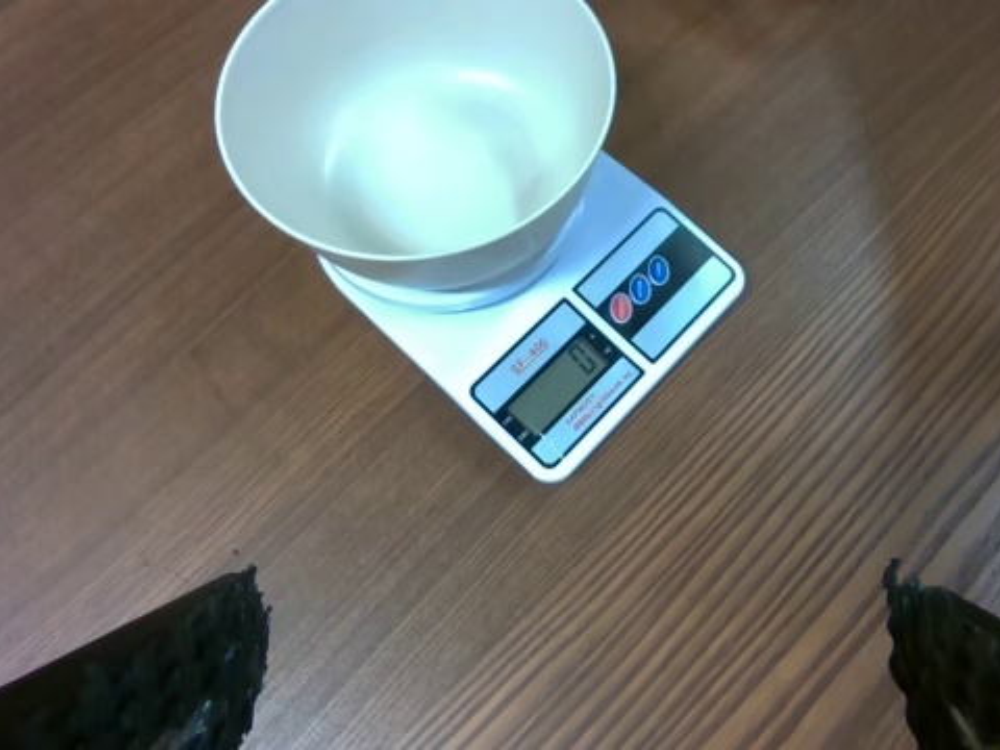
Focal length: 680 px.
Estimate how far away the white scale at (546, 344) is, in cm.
35.7
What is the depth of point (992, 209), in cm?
38.3
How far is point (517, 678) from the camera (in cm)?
30.4
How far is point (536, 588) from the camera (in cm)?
31.6
